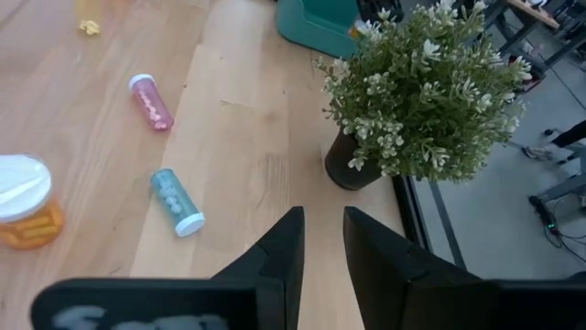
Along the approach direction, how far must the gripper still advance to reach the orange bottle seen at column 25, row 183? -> Roughly 7.4 centimeters.
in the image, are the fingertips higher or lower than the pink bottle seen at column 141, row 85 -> Lower.
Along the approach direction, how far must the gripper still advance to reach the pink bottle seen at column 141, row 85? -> Roughly 23.2 centimeters.
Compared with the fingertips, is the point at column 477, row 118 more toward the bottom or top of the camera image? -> Top.
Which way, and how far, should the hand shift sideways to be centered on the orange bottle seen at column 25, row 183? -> Left by 18.1 centimeters.
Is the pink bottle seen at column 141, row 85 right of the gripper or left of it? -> Left.
